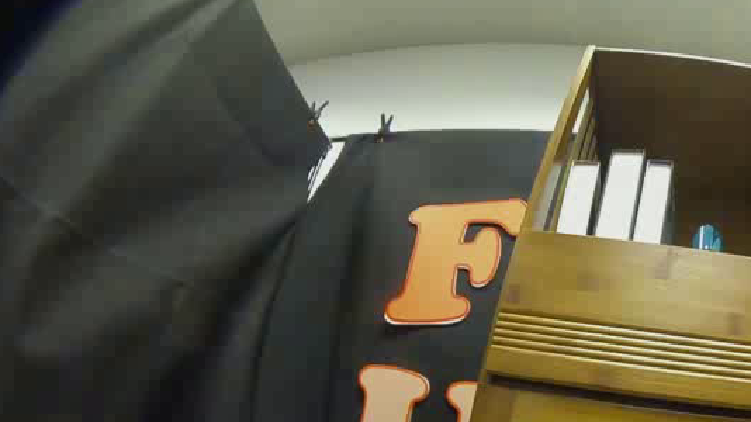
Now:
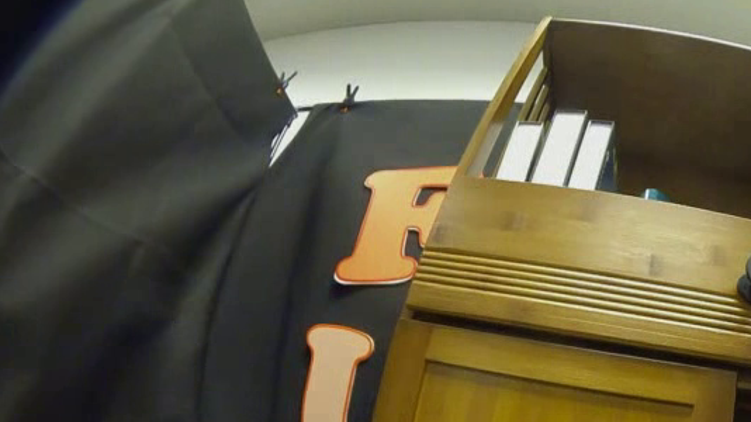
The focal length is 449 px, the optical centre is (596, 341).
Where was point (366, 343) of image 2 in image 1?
[422, 385]
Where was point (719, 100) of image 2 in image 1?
out of view
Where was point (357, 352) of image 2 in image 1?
[413, 393]
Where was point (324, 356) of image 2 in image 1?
[378, 396]
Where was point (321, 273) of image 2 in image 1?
[370, 312]
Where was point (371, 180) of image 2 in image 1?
[416, 216]
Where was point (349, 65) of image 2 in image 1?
[379, 92]
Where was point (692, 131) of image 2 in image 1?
[740, 161]
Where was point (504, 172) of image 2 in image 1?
[565, 220]
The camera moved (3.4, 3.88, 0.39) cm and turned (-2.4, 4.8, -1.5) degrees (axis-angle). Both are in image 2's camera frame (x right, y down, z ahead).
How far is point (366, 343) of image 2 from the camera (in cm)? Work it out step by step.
Same point in image 1: (422, 385)
Lens distortion: too large to triangulate
Depth ≈ 71.8 cm
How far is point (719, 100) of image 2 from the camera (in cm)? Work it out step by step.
Same point in image 1: out of view, so can't triangulate
Depth ≈ 62.7 cm
